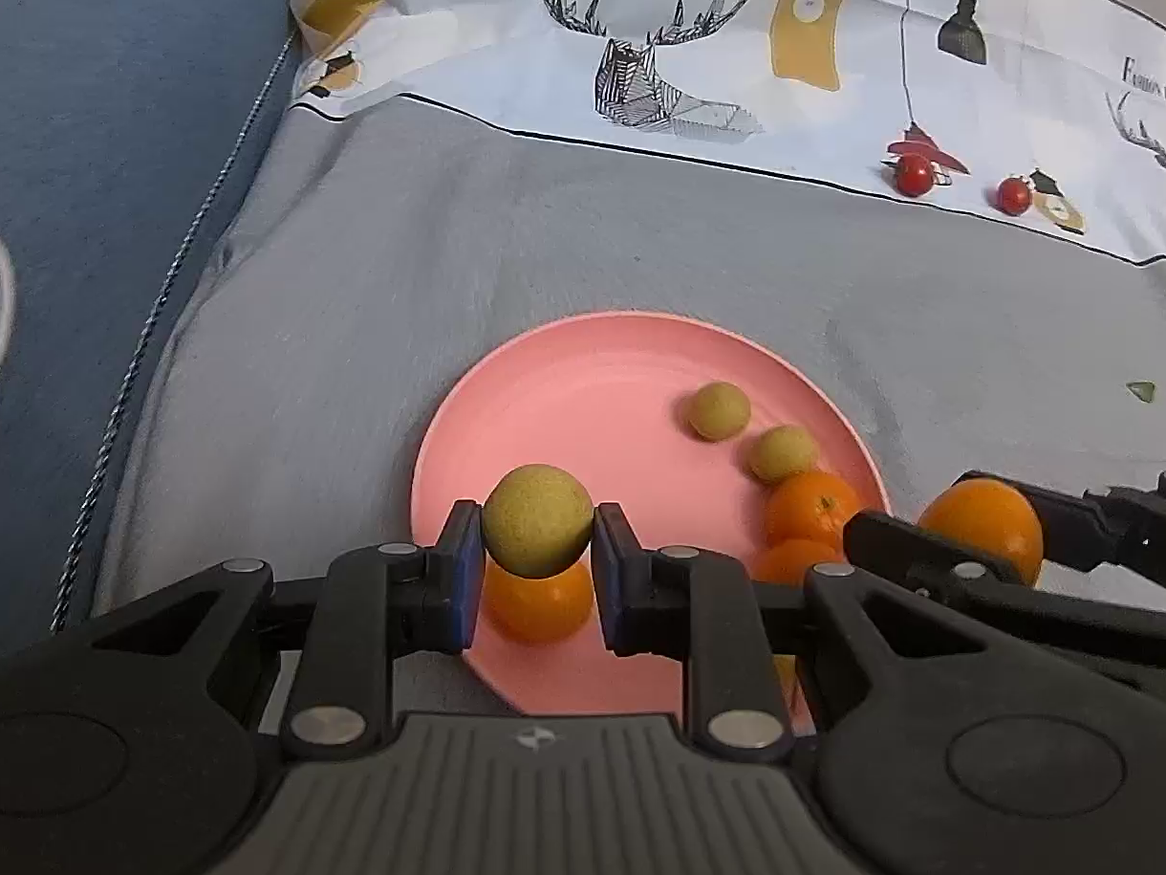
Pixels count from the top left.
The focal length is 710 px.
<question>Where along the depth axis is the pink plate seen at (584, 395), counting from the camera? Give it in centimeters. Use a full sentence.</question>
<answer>The pink plate seen at (584, 395) appears at a camera distance of 31.8cm.</answer>
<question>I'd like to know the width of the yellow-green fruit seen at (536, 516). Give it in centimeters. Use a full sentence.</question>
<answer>The true width of the yellow-green fruit seen at (536, 516) is 2.2cm.</answer>
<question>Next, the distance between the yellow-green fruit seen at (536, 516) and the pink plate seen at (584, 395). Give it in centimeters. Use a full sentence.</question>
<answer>The distance of the yellow-green fruit seen at (536, 516) from the pink plate seen at (584, 395) is about 18.0cm.</answer>
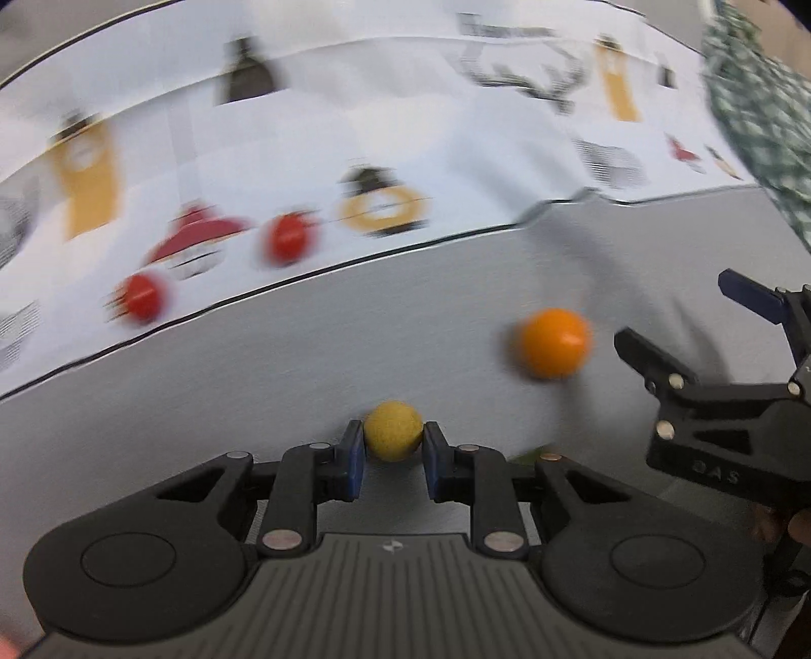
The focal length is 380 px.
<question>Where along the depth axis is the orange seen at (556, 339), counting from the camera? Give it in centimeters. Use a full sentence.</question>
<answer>The orange seen at (556, 339) appears at a camera distance of 17.7cm.</answer>
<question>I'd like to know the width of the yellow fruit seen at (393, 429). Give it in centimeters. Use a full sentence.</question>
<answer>The true width of the yellow fruit seen at (393, 429) is 2.4cm.</answer>
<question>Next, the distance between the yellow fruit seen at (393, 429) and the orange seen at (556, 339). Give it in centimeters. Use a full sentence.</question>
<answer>The distance of the yellow fruit seen at (393, 429) from the orange seen at (556, 339) is about 9.6cm.</answer>
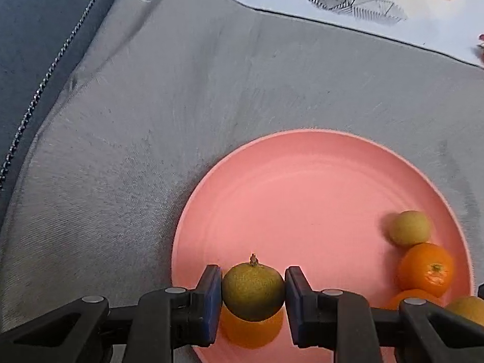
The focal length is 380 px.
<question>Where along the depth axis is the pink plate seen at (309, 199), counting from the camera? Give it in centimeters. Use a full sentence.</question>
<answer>The pink plate seen at (309, 199) appears at a camera distance of 26.2cm.</answer>
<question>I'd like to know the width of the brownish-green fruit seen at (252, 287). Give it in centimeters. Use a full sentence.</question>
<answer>The true width of the brownish-green fruit seen at (252, 287) is 2.4cm.</answer>
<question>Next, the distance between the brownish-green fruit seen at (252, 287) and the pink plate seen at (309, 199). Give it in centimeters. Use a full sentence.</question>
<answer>The distance of the brownish-green fruit seen at (252, 287) from the pink plate seen at (309, 199) is about 13.5cm.</answer>
